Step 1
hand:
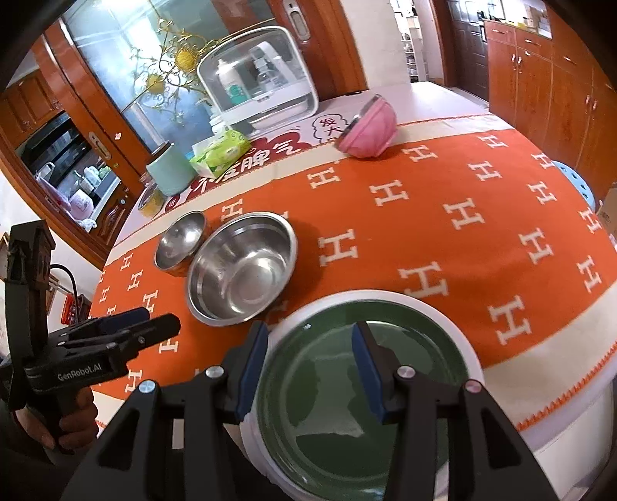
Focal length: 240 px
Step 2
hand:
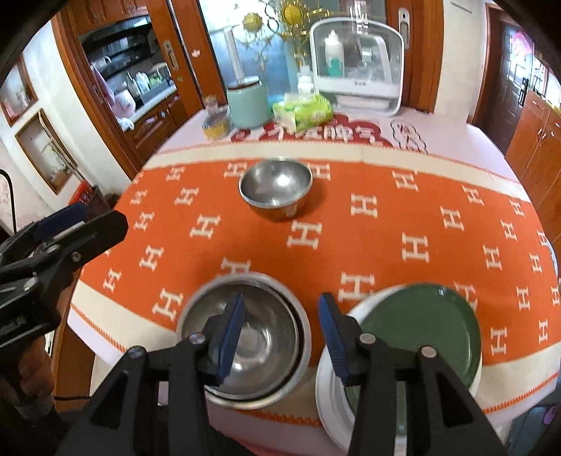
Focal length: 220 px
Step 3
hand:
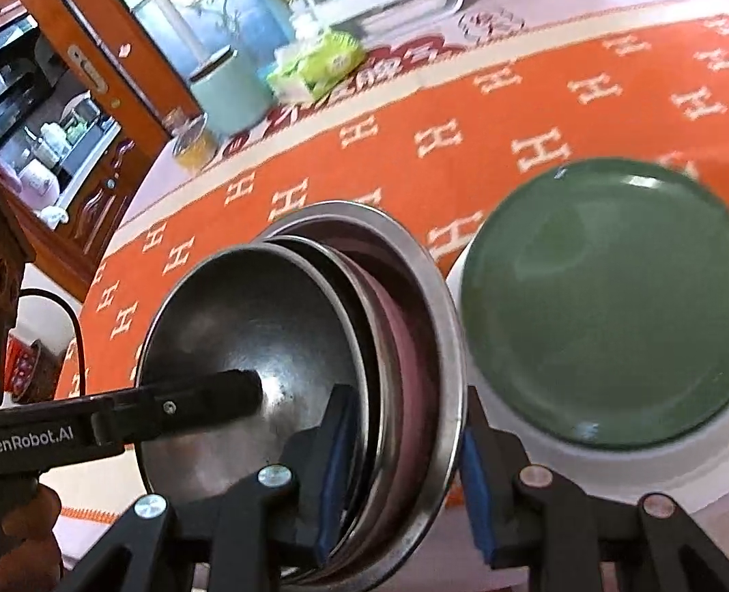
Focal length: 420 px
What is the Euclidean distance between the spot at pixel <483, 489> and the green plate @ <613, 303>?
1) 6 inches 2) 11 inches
1)
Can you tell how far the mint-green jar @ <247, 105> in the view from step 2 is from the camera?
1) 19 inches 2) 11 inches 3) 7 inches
1)
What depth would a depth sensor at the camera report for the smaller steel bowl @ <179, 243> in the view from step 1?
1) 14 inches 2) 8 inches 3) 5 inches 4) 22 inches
1)
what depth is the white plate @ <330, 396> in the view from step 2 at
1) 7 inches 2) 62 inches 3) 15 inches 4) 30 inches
1)
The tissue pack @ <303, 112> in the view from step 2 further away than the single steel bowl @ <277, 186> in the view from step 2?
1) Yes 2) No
1)
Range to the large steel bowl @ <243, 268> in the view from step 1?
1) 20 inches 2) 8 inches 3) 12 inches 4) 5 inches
3)
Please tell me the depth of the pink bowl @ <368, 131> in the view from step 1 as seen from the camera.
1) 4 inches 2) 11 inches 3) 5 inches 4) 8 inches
2)
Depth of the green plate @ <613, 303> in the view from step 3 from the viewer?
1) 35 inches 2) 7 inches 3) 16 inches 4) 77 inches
2)
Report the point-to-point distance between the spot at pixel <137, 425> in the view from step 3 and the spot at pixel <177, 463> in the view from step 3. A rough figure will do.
1 inch.
